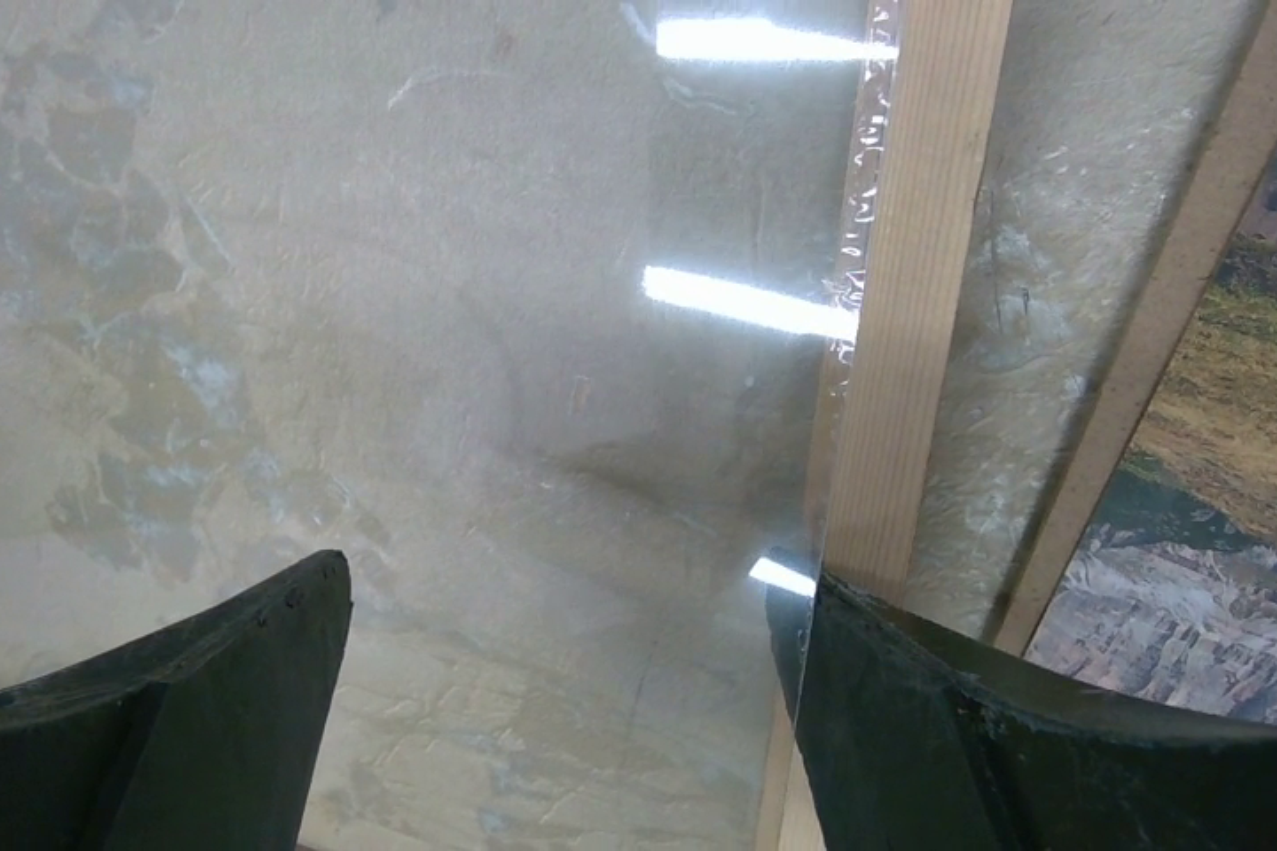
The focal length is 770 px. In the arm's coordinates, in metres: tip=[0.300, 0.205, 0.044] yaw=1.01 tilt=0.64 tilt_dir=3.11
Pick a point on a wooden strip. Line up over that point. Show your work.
Wooden strip: at (1269, 80)
Going straight down, the gripper lands at: (602, 520)
Offset right in the image ~ 0.103 m
Offset up in the image ~ 0.086 m
Image right, in the arm's axes = (cos(yaw), sin(yaw)) = (cos(1.01), sin(1.01)) = (0.532, 0.847)
Image up, in the arm's axes = (-sin(yaw), cos(yaw)) = (-0.847, 0.532)
Move = offset right * image right + offset up * image up = 0.103 * (0.532, 0.847) + 0.086 * (-0.847, 0.532) = (-0.018, 0.133) m
Goal = tip + move = (0.300, 0.205) + (-0.018, 0.133) = (0.282, 0.338) m
Distance to move = sqrt((-0.018)**2 + 0.133**2) = 0.134 m
Lined up before moving (within 0.02 m)? 0.134 >= 0.02, so no
